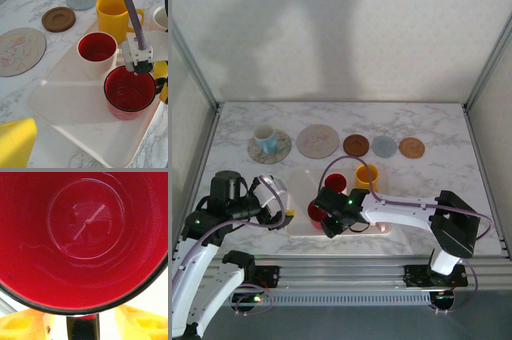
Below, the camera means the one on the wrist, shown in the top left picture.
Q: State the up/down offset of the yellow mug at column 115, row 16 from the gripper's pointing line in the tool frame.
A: 5.4 centimeters up
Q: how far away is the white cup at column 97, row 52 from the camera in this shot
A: 35.9 centimeters
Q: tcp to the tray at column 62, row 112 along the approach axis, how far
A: 16.6 centimeters
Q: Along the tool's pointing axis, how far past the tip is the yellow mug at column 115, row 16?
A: 26.4 centimeters
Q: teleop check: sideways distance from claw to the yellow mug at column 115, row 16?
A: 1.9 centimeters to the right
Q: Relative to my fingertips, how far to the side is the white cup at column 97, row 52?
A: 2.3 centimeters to the left
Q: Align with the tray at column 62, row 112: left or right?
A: left
